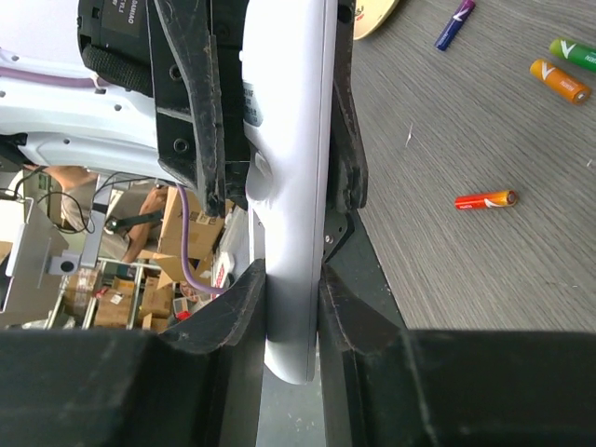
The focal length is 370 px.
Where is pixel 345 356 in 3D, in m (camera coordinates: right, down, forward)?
(0.008, 0.024, 0.065)

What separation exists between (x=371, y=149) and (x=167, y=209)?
28.86 inches

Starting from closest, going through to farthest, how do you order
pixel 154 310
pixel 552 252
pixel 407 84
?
pixel 552 252 < pixel 407 84 < pixel 154 310

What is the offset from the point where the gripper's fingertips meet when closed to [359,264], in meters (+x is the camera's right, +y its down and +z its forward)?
(0.066, 0.026, 0.232)

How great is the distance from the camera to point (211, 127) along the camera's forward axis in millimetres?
103

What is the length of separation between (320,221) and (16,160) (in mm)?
388

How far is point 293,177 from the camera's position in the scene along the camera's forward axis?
0.106 meters

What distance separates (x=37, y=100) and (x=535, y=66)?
1.211 ft

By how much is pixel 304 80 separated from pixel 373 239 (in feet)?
0.949

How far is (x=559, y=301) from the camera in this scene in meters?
0.201

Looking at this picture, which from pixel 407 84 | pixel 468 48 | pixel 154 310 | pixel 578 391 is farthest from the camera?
pixel 154 310

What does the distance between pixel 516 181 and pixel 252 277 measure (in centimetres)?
20.4

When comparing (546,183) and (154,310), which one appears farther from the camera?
(154,310)

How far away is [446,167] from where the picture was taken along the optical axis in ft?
0.981

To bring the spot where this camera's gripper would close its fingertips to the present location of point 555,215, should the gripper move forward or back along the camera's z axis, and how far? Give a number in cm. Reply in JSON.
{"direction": "forward", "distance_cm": 6.3}

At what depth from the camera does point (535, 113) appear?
23.6cm

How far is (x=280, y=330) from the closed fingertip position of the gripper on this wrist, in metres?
0.030

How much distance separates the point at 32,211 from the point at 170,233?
39.6cm

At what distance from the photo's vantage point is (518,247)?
0.229m

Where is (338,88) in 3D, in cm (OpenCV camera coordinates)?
(1.3, -4.4, 11.9)

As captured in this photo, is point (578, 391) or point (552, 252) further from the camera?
point (552, 252)

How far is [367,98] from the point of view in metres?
0.437

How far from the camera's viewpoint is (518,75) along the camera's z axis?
0.833ft

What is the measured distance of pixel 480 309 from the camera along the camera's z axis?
24.4 centimetres

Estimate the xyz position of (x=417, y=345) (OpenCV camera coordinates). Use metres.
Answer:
(0.012, 0.013, 0.038)

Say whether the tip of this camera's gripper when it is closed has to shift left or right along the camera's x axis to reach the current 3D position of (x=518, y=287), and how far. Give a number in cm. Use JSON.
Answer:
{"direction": "right", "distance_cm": 13.8}
